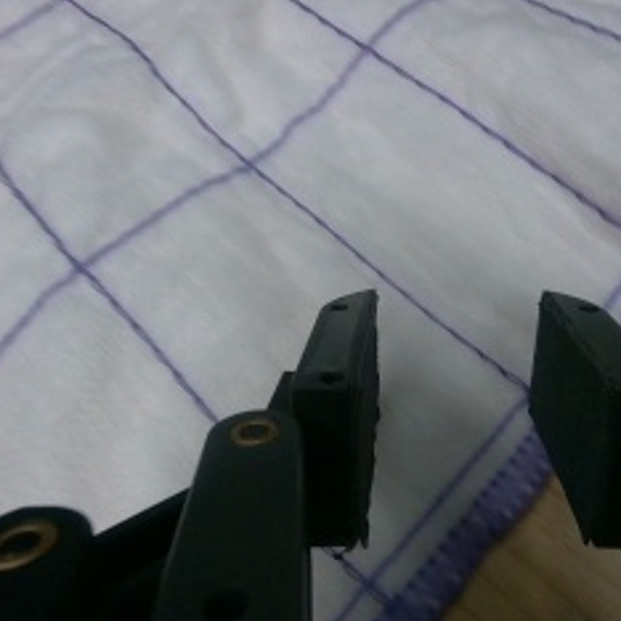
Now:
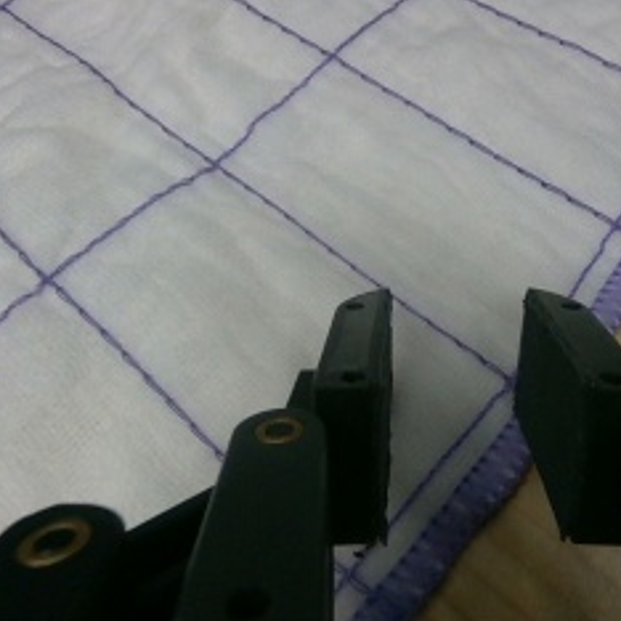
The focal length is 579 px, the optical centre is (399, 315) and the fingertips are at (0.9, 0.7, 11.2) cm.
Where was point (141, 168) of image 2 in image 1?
[178, 162]
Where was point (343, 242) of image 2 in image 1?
[372, 249]
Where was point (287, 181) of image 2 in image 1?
[320, 184]
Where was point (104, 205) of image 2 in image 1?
[140, 196]
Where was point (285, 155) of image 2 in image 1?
[318, 156]
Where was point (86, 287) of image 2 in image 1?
[120, 280]
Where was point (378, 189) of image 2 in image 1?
[411, 196]
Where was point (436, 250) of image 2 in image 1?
[463, 262]
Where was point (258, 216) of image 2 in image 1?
[290, 219]
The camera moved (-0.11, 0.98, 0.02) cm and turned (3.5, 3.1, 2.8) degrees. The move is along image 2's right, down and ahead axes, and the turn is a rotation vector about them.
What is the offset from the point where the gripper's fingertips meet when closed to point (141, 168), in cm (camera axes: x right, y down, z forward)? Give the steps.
Same point in image 1: (178, 162)
Lens distortion: small
With the camera's turn undone = (178, 162) rotated by (-3.5, -3.1, -2.8) degrees = (138, 208)
Parallax in y = 208 − 168 = 40 px
Pixels from centre = 208 − 315 = -107 px
Depth = (focal length × move down − pixels from centre × move ahead) ÷ parallax = (579 × 0.98 − (-107) × 0.02) ÷ 40 = (567.42 − (-2.14)) ÷ 40 = 569.56 ÷ 40 = 14.2 cm
Right of the camera = (x − centre x) × depth ÷ focal length = (141 − 399) × 14.2 ÷ 579 = -6.3 cm
Down from the camera = (y − centre y) × depth ÷ focal length = (168 − 315) × 14.2 ÷ 579 = -3.6 cm
From the fingertips = (right, down, depth) − fingertips = (-6.3, -3.6, 14.2) − (0.9, 0.7, 11.2) = (-7.2, -4.3, 3.0) cm
Would the fingertips close on that exact spot? no
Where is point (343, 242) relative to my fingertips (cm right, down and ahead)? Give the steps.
Same point in image 1: (372, 249)
Lens distortion: small
With the camera's turn undone = (372, 249) rotated by (-3.5, -3.1, -2.8) degrees = (338, 287)
Parallax in y = 287 − 242 = 45 px
Pixels from centre = 287 − 315 = -28 px
Depth = (focal length × move down − pixels from centre × move ahead) ÷ parallax = (579 × 0.98 − (-28) × 0.02) ÷ 45 = (567.42 − (-0.56)) ÷ 45 = 567.98 ÷ 45 = 12.6 cm
Right of the camera = (x − centre x) × depth ÷ focal length = (343 − 399) × 12.6 ÷ 579 = -1.2 cm
Down from the camera = (y − centre y) × depth ÷ focal length = (242 − 315) × 12.6 ÷ 579 = -1.6 cm
From the fingertips = (right, down, depth) − fingertips = (-1.2, -1.6, 12.6) − (0.9, 0.7, 11.2) = (-2.1, -2.3, 1.4) cm
Would the fingertips close on that exact spot? no
